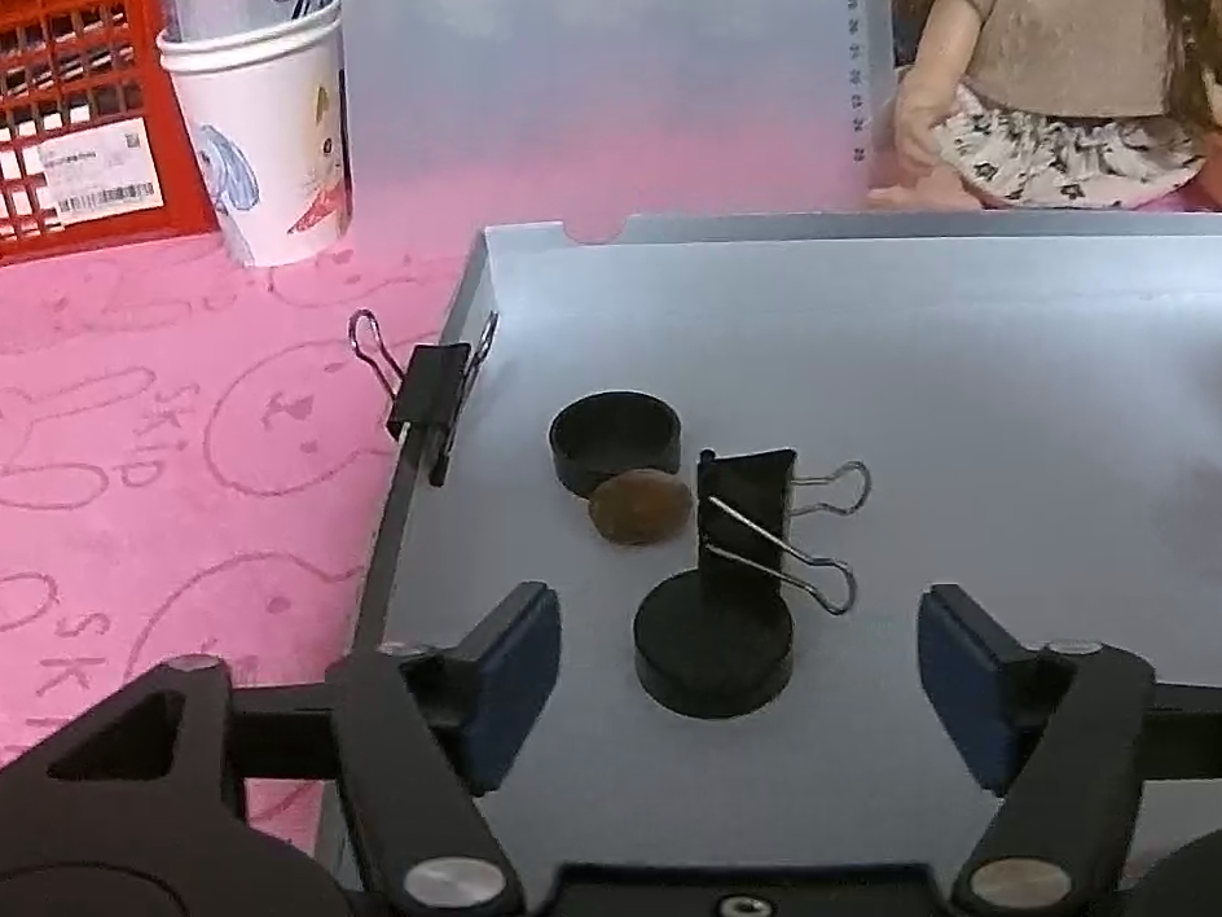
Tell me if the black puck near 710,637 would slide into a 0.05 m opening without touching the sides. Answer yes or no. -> yes
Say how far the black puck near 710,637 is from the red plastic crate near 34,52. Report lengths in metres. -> around 0.388 m
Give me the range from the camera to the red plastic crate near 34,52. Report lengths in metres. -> around 0.326 m
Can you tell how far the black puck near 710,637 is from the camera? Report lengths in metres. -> around 0.193 m
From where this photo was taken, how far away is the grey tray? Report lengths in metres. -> around 0.281 m
